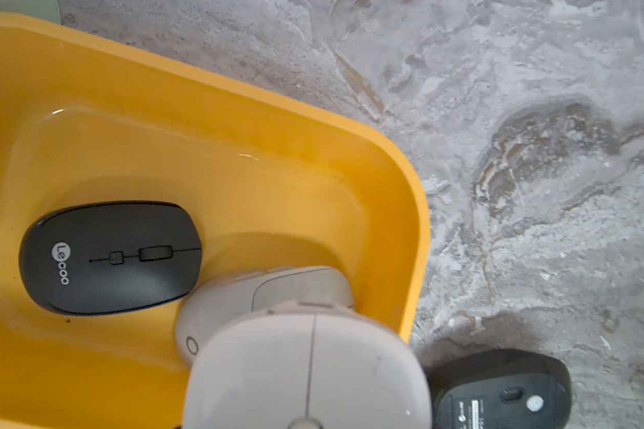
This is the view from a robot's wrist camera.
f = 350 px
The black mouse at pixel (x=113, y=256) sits 18.3 cm from the camera.
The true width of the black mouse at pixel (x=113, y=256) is 5.6 cm.
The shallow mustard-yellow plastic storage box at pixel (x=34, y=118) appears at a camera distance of 20.2 cm.
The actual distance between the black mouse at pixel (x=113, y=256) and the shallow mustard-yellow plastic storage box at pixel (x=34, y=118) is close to 9.5 cm.
